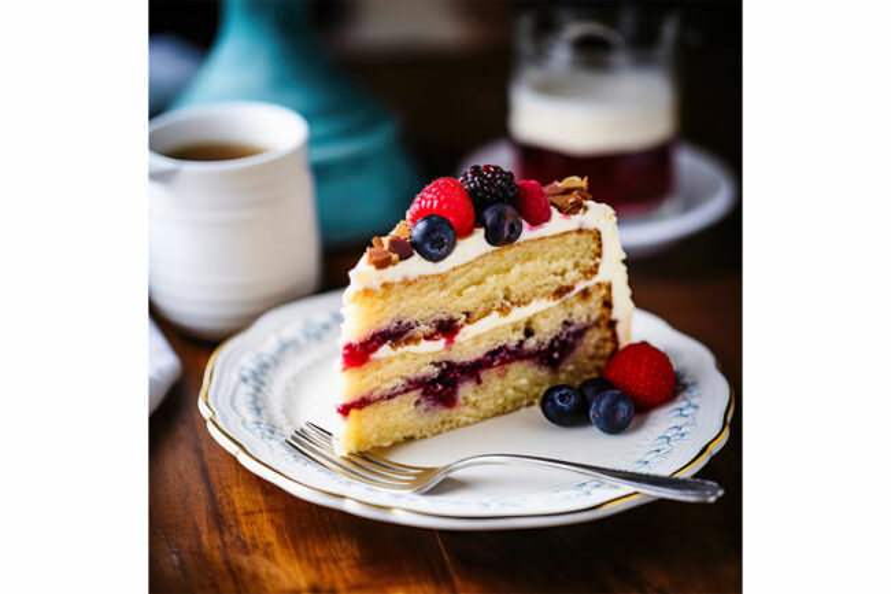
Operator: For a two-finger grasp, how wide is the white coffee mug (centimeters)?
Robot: Something like 7.4 cm.
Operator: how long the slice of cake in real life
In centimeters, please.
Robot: Looks like 13.4 cm.
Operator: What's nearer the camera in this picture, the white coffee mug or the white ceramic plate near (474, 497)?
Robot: That would be the white ceramic plate.
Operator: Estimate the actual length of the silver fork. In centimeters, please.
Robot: About 16.3 cm.
